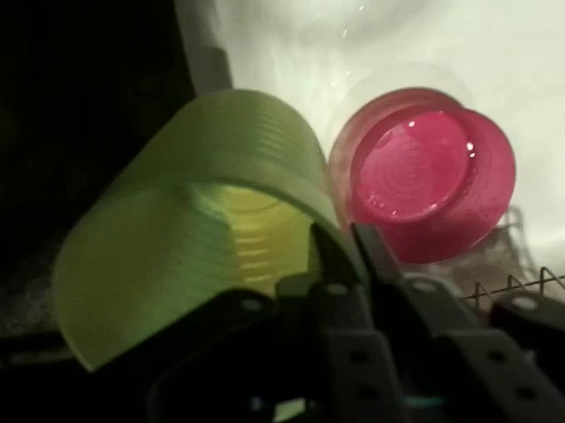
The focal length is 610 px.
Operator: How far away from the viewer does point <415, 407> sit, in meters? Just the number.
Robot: 0.098
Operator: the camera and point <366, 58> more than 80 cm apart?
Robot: No.
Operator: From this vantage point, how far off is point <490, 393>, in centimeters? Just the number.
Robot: 9.2
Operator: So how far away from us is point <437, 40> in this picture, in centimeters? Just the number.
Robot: 44.1
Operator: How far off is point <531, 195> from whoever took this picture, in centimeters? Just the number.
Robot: 51.4
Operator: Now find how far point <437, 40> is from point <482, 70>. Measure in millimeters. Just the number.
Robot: 45
